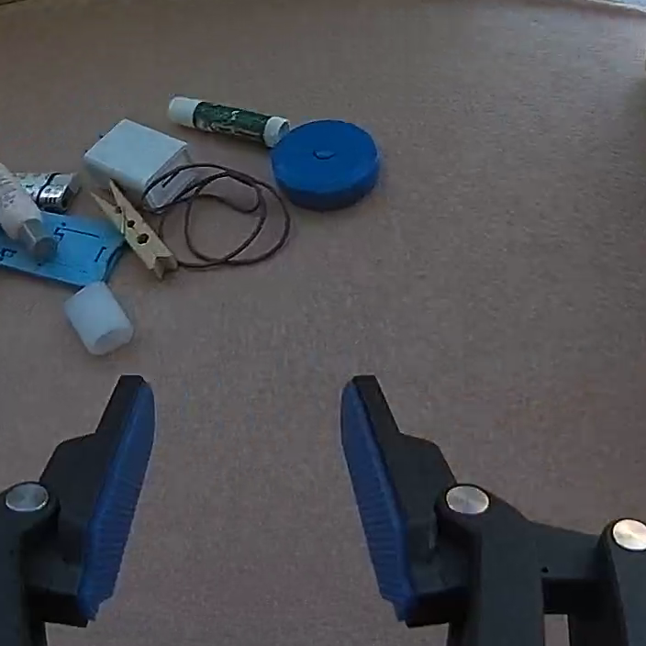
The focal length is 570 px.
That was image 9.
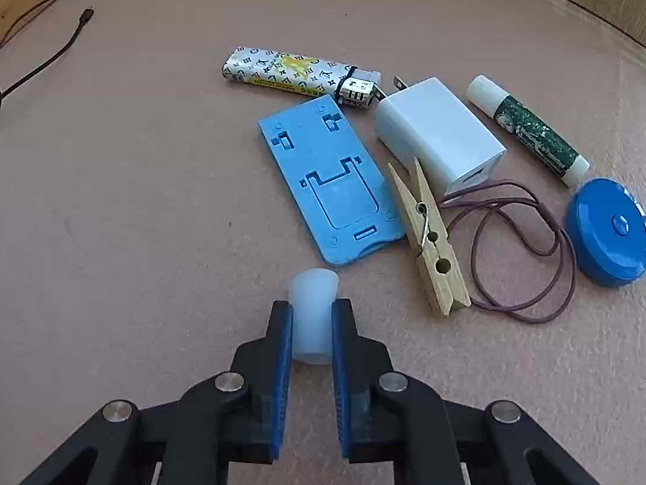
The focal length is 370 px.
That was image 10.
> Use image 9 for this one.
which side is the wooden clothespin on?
Left
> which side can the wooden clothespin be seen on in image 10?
Right
